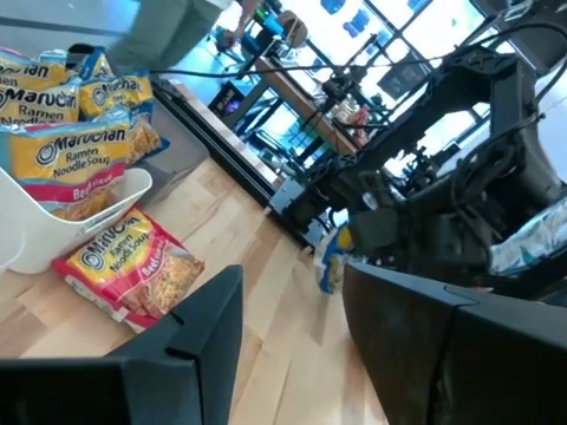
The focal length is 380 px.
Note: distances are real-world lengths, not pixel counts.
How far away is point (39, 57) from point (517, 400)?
1.383 feet

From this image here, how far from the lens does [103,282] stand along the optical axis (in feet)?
1.067

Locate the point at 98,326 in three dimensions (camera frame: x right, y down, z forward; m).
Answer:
(-0.163, 0.100, 0.323)

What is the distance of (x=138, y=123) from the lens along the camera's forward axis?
0.492m

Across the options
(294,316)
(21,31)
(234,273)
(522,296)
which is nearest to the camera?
(234,273)

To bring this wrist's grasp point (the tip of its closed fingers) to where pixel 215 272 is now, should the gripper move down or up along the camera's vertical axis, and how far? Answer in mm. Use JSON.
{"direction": "down", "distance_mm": 58}

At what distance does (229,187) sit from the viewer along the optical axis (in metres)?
0.701

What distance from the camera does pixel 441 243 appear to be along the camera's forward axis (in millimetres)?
412

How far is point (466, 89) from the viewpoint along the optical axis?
1.901 ft

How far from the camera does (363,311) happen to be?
9.2 cm

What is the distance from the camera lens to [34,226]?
10.54 inches

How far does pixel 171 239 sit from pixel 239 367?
16.0cm

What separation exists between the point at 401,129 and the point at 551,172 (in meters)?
0.254

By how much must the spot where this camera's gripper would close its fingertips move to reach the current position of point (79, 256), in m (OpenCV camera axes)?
(-0.183, 0.019, 0.216)

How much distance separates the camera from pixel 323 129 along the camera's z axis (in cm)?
207.1

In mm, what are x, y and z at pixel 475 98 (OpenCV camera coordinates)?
(283, -169, 585)

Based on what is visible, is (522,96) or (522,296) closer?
(522,96)

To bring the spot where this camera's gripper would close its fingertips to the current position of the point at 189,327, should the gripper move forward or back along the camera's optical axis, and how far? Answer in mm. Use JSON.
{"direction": "back", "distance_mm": 43}

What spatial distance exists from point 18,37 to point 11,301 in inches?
90.77

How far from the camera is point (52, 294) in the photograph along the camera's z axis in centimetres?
31.2

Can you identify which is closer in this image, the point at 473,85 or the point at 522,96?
the point at 522,96

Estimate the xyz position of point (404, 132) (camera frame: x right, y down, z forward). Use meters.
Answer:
(0.194, -0.129, 0.634)

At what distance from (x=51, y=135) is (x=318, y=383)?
417 mm

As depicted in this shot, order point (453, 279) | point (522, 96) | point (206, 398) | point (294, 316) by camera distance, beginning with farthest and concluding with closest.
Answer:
point (294, 316), point (522, 96), point (453, 279), point (206, 398)

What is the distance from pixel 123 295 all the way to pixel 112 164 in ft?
0.419

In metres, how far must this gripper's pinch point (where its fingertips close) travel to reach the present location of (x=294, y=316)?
0.471
